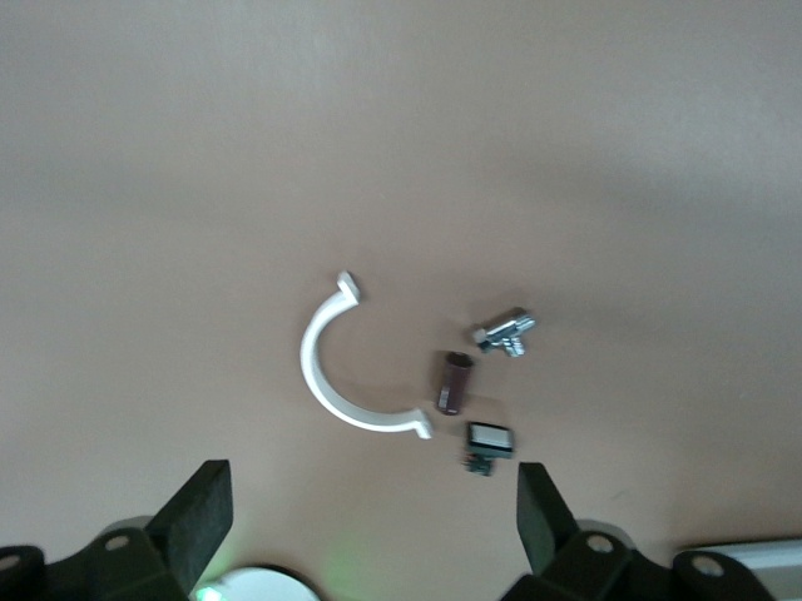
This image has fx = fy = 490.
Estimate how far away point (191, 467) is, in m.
0.597
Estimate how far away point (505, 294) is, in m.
0.479
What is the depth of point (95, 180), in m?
0.462
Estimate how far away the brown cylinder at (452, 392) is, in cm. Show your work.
Physical span ≈ 6.6 cm
Endpoints: (448, 415), (460, 353)
Span in pixels = sqrt((460 - 448)^2 + (415 - 353)^2) = 63 px
Distance from the camera = focal length * physical span / span in pixels = 490 * 6.6 / 63 = 51.3 cm
